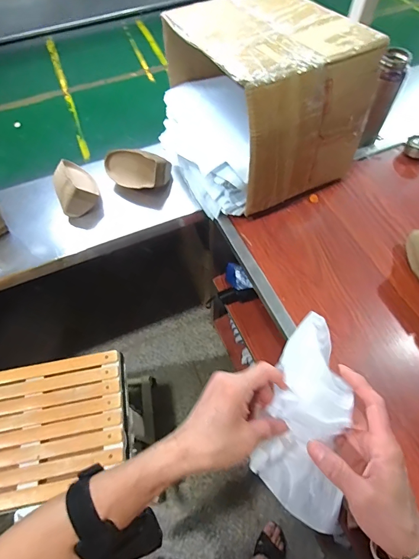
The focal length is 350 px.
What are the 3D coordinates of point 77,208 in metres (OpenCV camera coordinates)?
(-0.301, -0.163, 0.784)

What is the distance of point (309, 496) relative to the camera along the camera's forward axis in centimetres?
40.1

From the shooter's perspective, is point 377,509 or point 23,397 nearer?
point 377,509

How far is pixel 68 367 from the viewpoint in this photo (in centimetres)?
81.6

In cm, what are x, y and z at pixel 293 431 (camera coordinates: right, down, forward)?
(9.0, 16.2, 38.2)

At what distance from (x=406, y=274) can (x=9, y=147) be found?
1.088 meters

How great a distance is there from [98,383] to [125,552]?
47.5cm

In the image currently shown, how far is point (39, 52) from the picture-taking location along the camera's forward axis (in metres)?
1.188

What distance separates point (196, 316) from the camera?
1.443 meters

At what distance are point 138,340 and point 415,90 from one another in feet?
4.502

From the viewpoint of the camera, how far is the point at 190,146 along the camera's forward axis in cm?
87.8

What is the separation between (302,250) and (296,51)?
0.369 meters

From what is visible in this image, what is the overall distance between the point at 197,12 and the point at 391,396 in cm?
83.2

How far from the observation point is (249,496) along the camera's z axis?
1161 mm

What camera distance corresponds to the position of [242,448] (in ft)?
1.103

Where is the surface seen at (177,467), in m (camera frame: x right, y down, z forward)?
(-0.029, 0.169, 0.324)

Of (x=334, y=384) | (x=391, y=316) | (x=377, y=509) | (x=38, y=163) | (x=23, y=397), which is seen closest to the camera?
(x=377, y=509)

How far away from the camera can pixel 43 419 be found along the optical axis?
76.4cm

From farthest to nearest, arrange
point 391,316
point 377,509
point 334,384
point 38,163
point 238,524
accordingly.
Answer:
point 238,524, point 38,163, point 391,316, point 334,384, point 377,509

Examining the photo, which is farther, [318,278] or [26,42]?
[26,42]

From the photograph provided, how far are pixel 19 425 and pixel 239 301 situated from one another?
1.977 feet

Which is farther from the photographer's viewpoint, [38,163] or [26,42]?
[26,42]

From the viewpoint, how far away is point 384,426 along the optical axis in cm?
32.3
